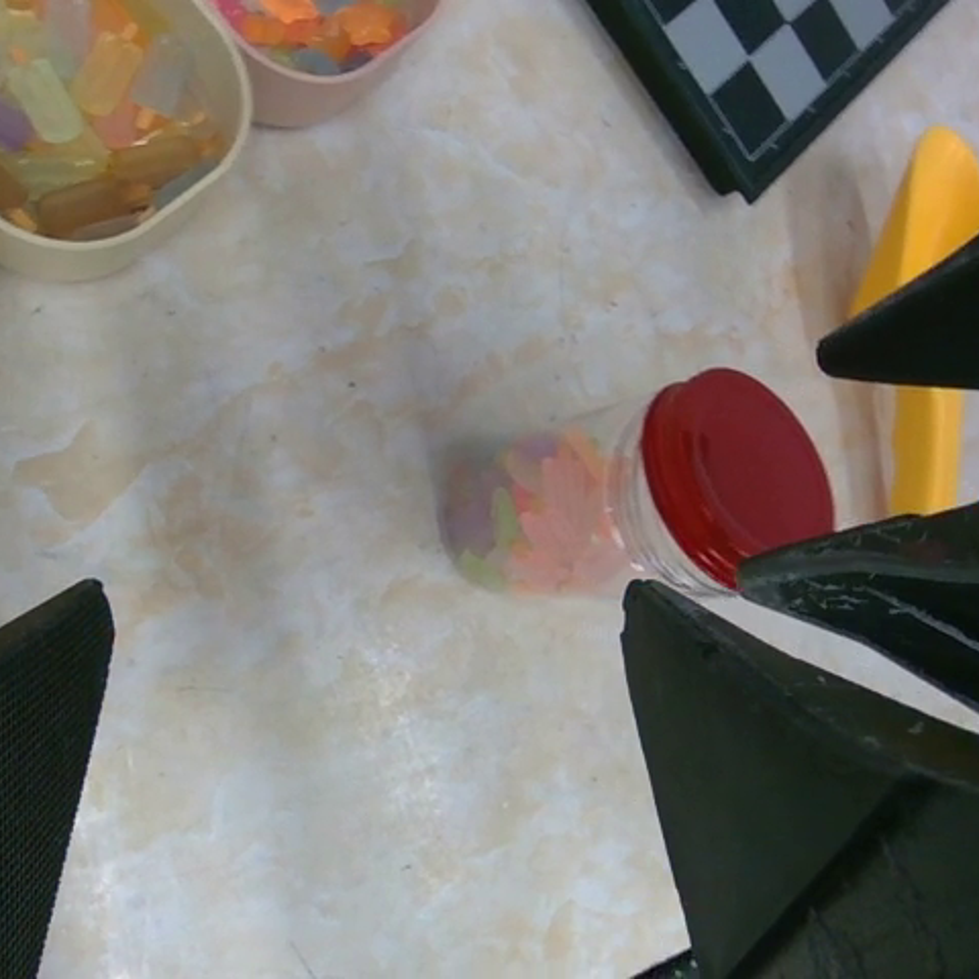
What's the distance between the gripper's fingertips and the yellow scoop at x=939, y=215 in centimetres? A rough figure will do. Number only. 40
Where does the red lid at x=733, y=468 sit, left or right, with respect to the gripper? right
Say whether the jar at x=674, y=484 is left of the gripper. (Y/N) N
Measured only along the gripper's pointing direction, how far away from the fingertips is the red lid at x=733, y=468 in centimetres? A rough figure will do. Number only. 8
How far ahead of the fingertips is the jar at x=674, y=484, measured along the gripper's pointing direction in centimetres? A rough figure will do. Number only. 7
